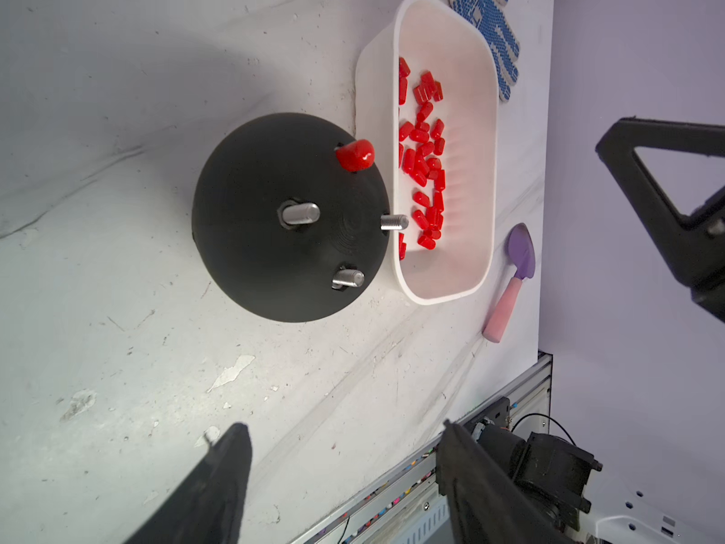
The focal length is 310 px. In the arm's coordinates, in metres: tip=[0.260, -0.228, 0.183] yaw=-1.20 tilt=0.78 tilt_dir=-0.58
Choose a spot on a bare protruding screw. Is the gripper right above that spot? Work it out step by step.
Bare protruding screw: at (392, 221)
Where the gripper would land: (208, 333)
Gap right in the picture ≈ 0.067 m
Gap up in the picture ≈ 0.070 m
Picture right, in the arm's axes = (cos(yaw), sin(yaw)) = (cos(-1.20), sin(-1.20)) = (0.362, -0.932)
Picture up, in the arm's axes = (-sin(yaw), cos(yaw)) = (0.932, 0.362)
Move = gap right × picture right + gap up × picture up = 0.067 × (0.362, -0.932) + 0.070 × (0.932, 0.362) = (0.089, -0.037) m
Target = tip + move = (0.260, -0.228) + (0.089, -0.037) = (0.349, -0.265) m
Distance to move = √(0.089² + (-0.037)²) = 0.096 m
Lined up (within 0.02 m)? 0.096 ≥ 0.02, so no
